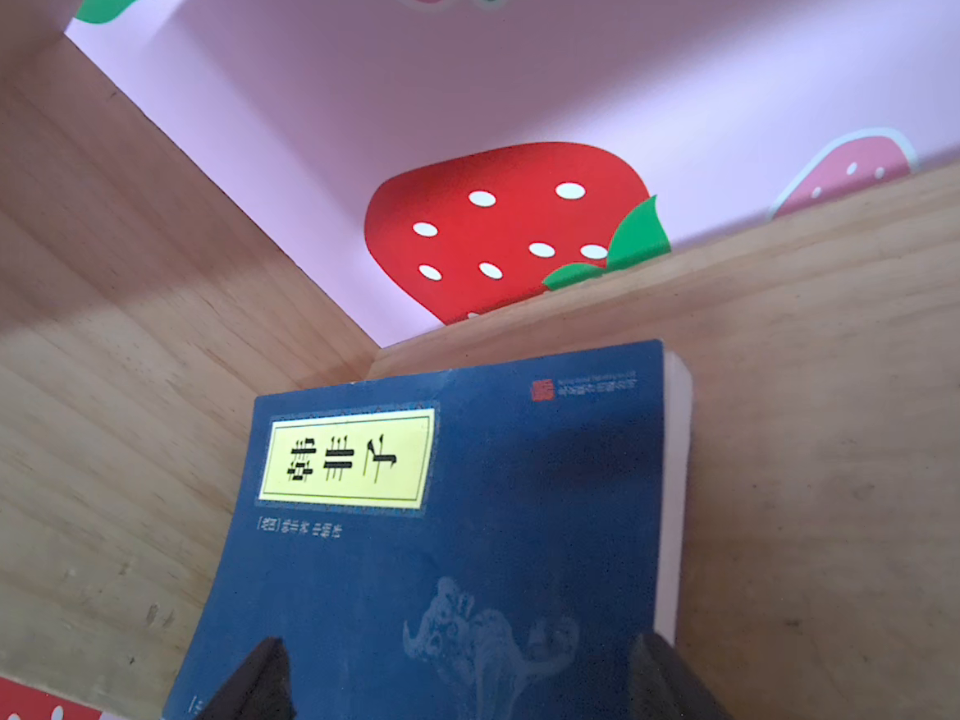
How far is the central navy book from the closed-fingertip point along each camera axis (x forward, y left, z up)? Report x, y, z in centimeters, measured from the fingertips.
(6.4, 0.0, -0.1)
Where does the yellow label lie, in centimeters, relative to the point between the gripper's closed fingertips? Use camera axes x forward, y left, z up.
(10.8, 3.7, 1.4)
